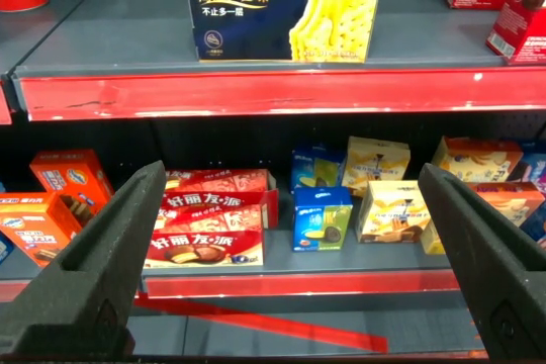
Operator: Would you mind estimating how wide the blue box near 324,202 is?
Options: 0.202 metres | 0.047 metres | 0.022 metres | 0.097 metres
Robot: 0.097 metres
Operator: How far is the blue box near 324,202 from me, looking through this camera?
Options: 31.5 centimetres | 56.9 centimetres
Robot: 56.9 centimetres
